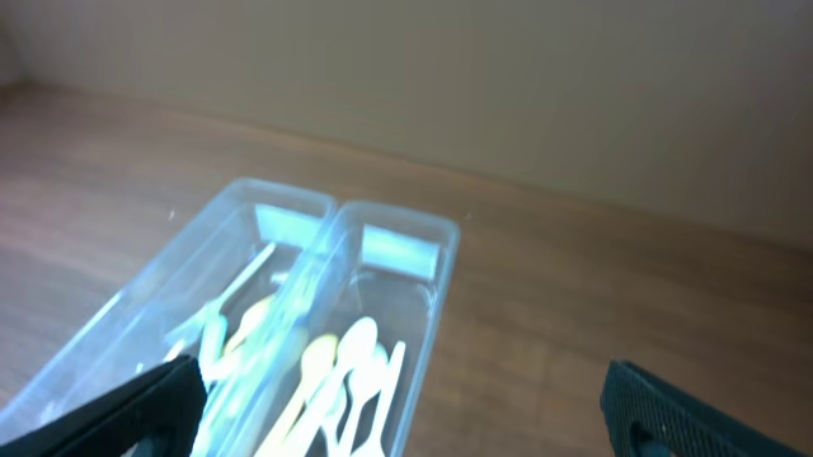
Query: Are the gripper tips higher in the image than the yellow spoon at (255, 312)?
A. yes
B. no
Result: B.
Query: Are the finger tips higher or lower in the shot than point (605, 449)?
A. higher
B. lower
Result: A.
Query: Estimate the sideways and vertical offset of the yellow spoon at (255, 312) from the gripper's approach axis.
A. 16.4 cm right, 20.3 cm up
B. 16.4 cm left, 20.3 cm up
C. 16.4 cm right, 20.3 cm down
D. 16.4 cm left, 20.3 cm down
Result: D.
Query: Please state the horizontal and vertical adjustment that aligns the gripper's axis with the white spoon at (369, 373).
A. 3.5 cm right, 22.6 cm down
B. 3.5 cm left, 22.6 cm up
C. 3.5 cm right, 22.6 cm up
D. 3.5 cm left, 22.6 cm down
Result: D.
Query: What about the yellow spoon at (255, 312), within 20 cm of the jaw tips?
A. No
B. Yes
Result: A.
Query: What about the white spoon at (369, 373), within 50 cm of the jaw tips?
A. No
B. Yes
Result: B.
